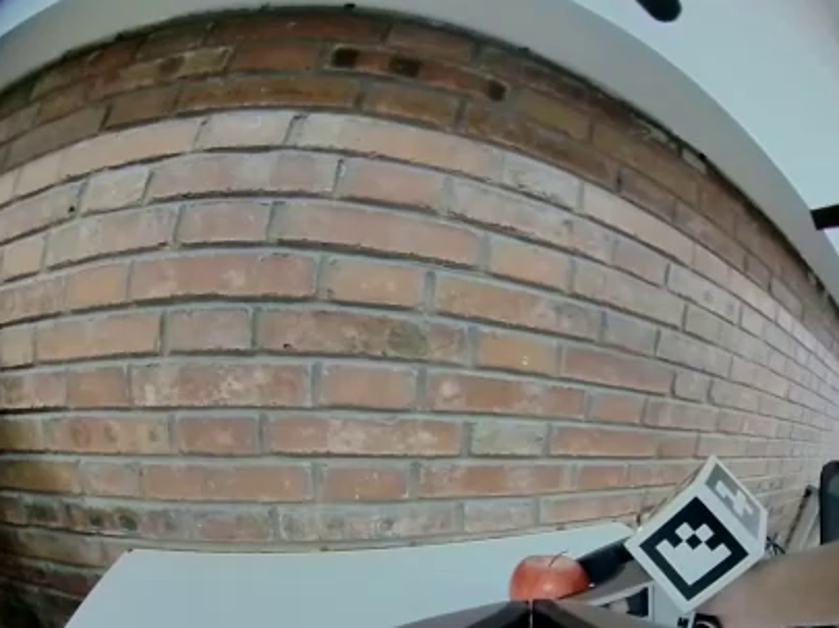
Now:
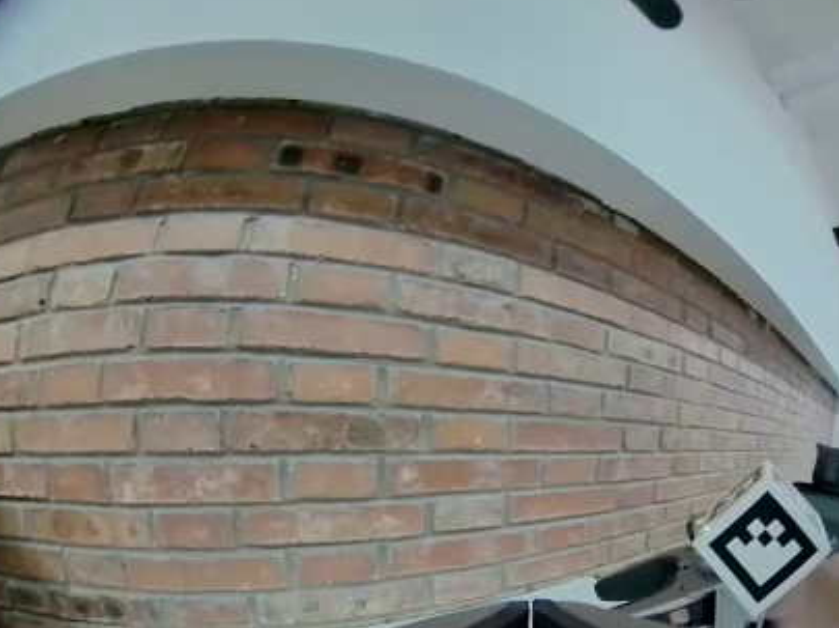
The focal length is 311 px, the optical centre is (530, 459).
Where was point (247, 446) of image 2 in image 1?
[280, 346]
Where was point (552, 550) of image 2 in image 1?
[588, 489]
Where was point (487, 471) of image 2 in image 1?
[532, 395]
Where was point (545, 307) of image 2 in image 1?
[606, 230]
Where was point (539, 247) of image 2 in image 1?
[604, 167]
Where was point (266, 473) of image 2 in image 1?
[298, 375]
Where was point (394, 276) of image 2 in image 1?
[450, 179]
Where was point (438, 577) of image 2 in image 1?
[470, 502]
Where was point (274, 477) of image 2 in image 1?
[306, 380]
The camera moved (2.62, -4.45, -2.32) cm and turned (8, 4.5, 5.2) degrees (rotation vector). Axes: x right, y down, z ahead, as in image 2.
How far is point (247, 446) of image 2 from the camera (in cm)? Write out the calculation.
In image 1: (280, 346)
Lens distortion: too large to triangulate
Estimated depth ≈ 29.2 cm
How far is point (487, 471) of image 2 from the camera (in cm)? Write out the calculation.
In image 1: (532, 395)
Lens distortion: small
With the camera's turn undone = (532, 395) rotated by (-8, -4.5, -5.2) degrees = (504, 440)
Parallax in y = 440 − 471 = -31 px
Pixels from centre = 440 − 459 = -19 px
Depth = (focal length × move down − pixels from centre × move ahead) / parallax = (311 × (-4.45) − (-19) × (-2.32)) / (-31) = (-1383.95 − 44.08) / (-31) = -1428.03 / (-31) = 46.1 cm
